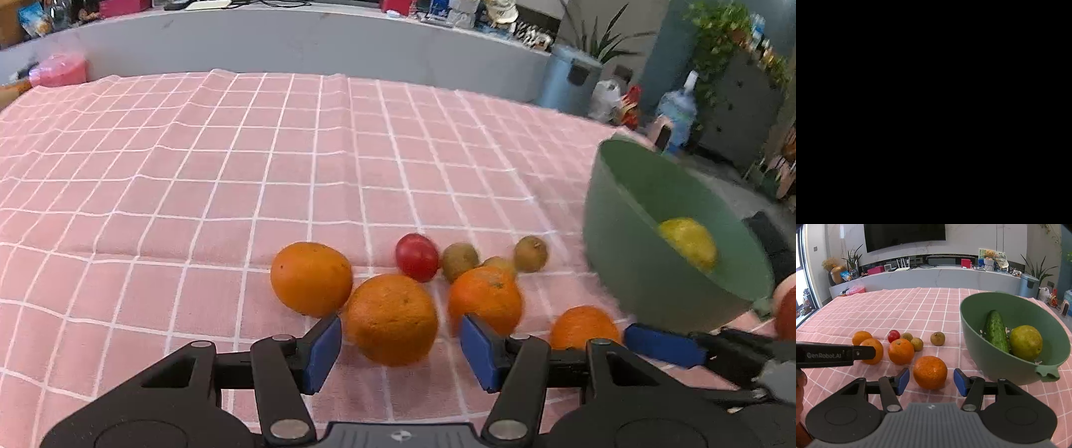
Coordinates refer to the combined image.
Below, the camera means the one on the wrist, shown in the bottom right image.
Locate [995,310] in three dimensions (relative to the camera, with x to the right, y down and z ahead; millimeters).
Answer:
(130, -63, 243)

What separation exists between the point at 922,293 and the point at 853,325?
278 mm

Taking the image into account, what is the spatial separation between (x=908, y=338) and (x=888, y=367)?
6.4cm

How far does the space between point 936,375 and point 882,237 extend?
6.735 ft

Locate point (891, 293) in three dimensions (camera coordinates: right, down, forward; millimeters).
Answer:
(-174, -199, 500)

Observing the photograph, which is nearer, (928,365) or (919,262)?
(928,365)

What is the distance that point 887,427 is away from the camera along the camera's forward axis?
1.75 inches

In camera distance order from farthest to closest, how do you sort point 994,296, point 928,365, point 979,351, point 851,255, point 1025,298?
1. point 851,255
2. point 1025,298
3. point 994,296
4. point 928,365
5. point 979,351

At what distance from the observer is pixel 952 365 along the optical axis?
0.206 metres

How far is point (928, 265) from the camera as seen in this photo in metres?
1.633

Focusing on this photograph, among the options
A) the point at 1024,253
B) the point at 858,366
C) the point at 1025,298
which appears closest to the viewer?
the point at 858,366

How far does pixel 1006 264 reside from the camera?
4.302 feet

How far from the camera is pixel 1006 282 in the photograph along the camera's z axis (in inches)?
52.73

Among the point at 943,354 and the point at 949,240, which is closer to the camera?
the point at 943,354

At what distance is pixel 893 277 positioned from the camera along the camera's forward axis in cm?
158.7

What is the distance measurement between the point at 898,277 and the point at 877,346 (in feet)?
5.500

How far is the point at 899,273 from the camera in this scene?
1542 mm

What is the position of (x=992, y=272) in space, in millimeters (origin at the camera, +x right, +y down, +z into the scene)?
(731, -838, 1318)

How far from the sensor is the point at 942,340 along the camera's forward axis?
233 mm

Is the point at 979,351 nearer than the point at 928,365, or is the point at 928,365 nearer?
the point at 979,351

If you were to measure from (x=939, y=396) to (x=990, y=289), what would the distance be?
65.81 inches

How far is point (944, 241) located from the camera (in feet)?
4.496

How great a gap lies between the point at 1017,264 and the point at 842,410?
2.135 meters
